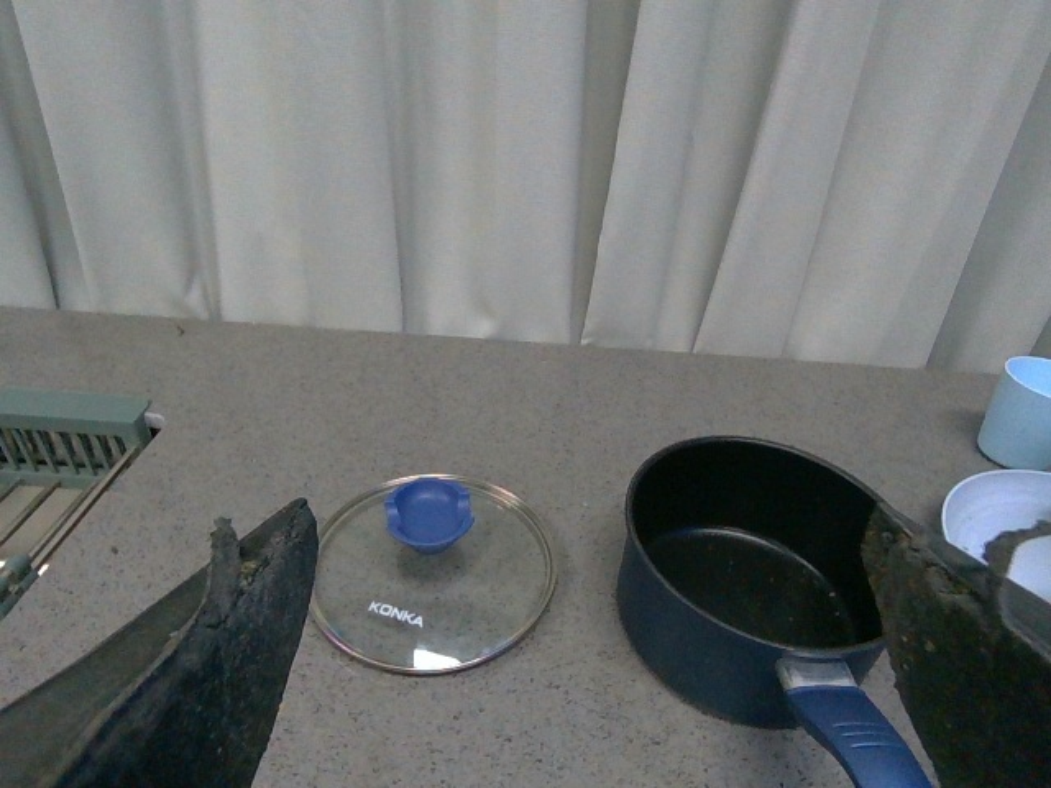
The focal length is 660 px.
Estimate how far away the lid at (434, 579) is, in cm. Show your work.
True size ≈ 12.3 cm
Edges: (421, 673), (449, 475)
Apparent size = √((449 − 421)² + (673 − 475)²) = 200 px
Depth = focal length × true size ÷ apparent size = 660 × 12.3 ÷ 200 = 40.6 cm
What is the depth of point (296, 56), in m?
0.568
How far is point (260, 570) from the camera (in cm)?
7.9
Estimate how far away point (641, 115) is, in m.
0.575
